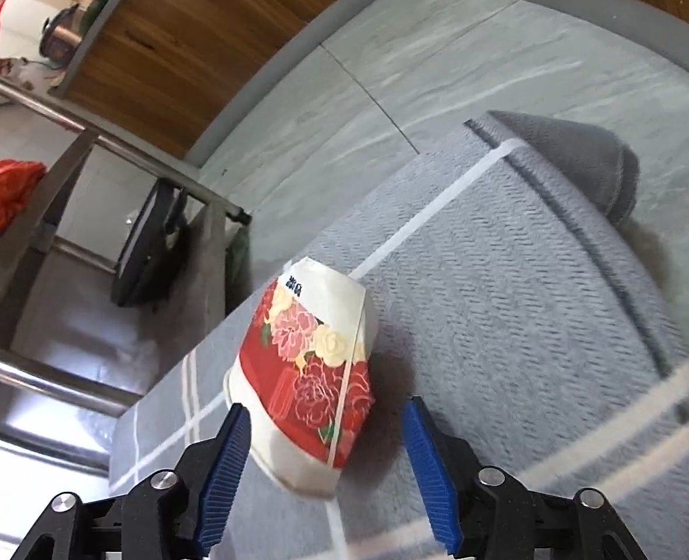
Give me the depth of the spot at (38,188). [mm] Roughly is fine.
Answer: Around 391 mm.
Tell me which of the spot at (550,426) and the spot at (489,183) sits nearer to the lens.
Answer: The spot at (550,426).
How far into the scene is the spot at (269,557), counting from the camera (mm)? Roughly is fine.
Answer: Around 135 mm.
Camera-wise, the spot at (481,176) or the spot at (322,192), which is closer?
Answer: The spot at (481,176).
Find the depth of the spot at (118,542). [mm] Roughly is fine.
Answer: Around 53 mm.
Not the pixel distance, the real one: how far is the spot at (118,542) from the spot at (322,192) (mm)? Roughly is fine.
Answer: Around 675 mm.
